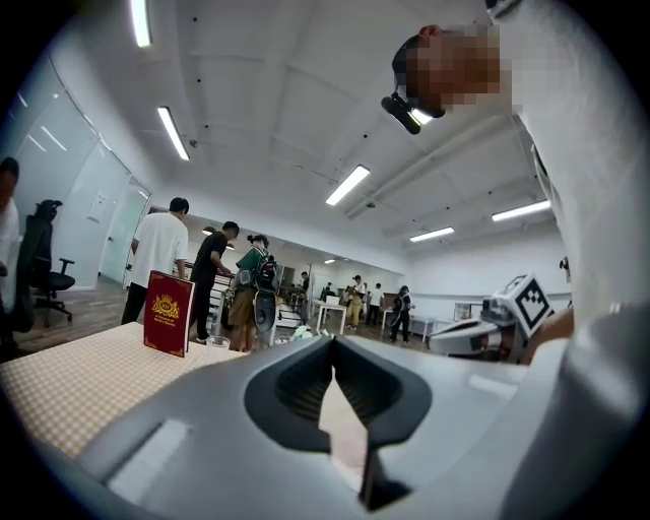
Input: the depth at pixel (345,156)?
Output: 2.64 meters.
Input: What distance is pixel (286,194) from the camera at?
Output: 3.83 meters.
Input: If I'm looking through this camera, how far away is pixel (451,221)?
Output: 3.38 meters.
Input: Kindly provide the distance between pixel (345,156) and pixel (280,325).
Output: 3.95 meters.
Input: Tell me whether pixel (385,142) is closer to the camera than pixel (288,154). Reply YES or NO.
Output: YES.
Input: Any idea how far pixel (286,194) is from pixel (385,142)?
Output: 2.69 meters.
